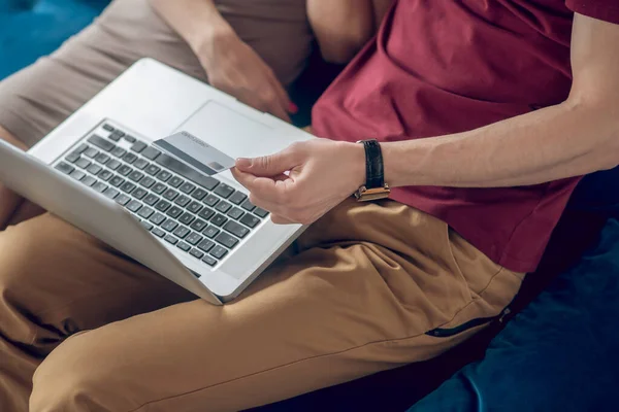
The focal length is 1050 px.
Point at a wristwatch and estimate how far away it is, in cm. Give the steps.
Location: (372, 173)
Opposite edges: (372, 139), (372, 199)
Apparent size = 199 - 139 = 60 px
Actual size: about 6.9 cm
Depth = focal length * actual size / apparent size = 1050 * 6.9 / 60 = 120.8 cm
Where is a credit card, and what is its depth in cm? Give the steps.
Location: (195, 152)
Opposite edges: (156, 140), (231, 167)
Apparent size = sqrt((231 - 156)^2 + (167 - 140)^2) = 80 px
Actual size: about 9.1 cm
Depth = focal length * actual size / apparent size = 1050 * 9.1 / 80 = 119.4 cm
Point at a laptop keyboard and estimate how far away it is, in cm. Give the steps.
Location: (164, 194)
Opposite edges: (77, 146), (245, 237)
Apparent size = sqrt((245 - 77)^2 + (237 - 146)^2) = 191 px
Actual size: about 23.4 cm
Depth = focal length * actual size / apparent size = 1050 * 23.4 / 191 = 128.6 cm
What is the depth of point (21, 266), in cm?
127.7
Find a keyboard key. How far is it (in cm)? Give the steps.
Location: (188, 172)
Opposite edges: (157, 158), (216, 186)
Apparent size = sqrt((216 - 157)^2 + (186 - 158)^2) = 65 px
Actual size: about 8.1 cm
Depth = focal length * actual size / apparent size = 1050 * 8.1 / 65 = 130.8 cm
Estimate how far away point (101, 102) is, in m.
1.39
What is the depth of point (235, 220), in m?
1.26
